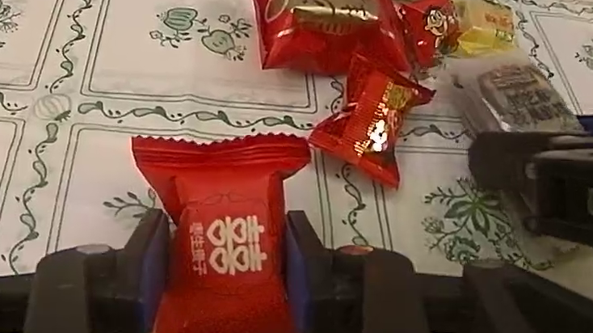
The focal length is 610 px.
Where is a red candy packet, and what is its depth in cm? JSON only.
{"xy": [313, 16], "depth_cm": 21.1}
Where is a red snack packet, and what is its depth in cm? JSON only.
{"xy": [224, 322], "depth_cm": 13.2}
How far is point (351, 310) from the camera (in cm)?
9.5
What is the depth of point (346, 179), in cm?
19.7
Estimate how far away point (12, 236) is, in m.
0.169
